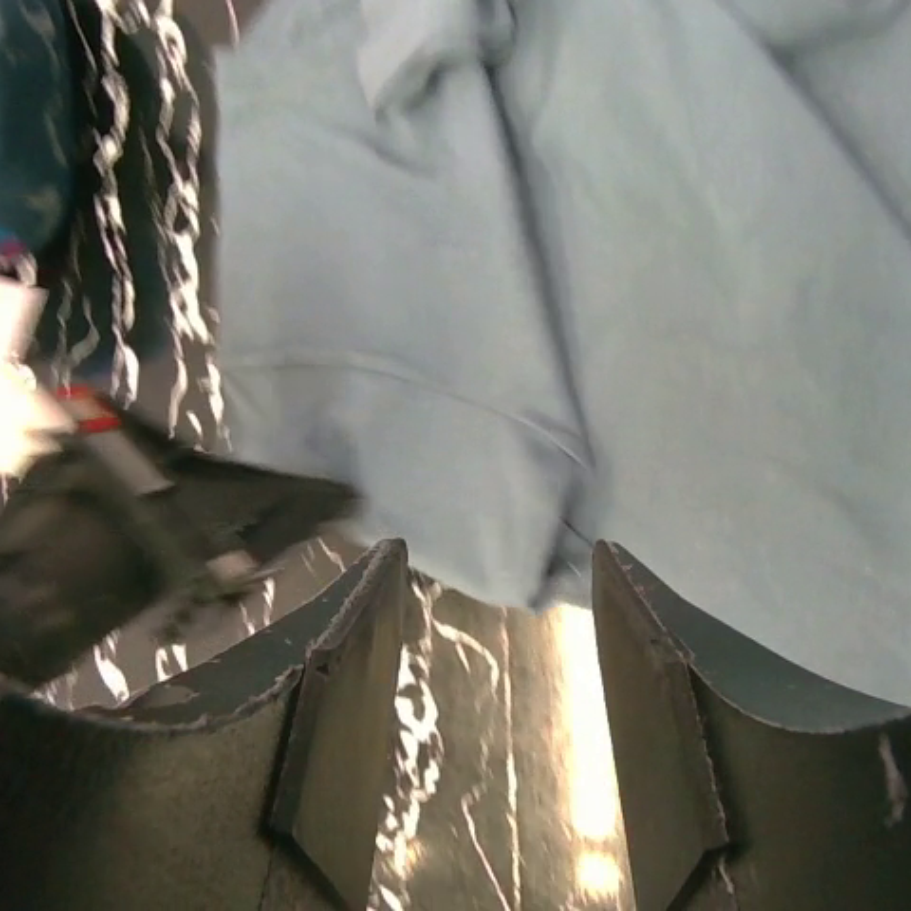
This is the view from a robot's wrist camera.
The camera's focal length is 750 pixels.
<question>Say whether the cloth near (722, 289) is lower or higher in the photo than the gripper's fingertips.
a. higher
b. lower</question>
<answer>a.</answer>
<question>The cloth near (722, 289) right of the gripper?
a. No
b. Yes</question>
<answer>b.</answer>
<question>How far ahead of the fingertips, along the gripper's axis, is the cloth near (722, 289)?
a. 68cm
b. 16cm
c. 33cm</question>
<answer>b.</answer>
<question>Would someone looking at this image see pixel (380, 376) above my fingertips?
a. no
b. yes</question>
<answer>b.</answer>
